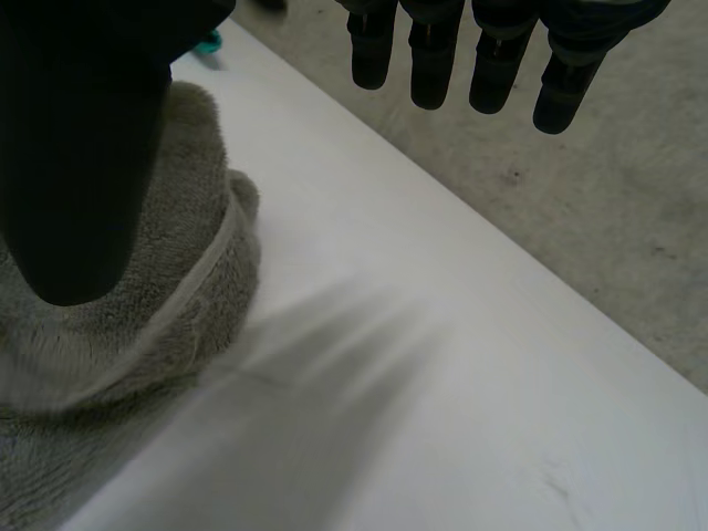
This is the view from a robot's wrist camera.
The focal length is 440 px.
Operator: Does the gap between the lens and pixel (394, 83) exceed 40 centimeters? Answer yes or no.
Robot: yes
Operator: How far away from the viewer does pixel (335, 260) sit? Tell me briefly.
Robot: It's roughly 35.6 centimeters from the lens.
Operator: Between pixel (663, 383) and pixel (373, 347), which is at greater depth? Tell me briefly.
Robot: Pixel (663, 383) is deeper.
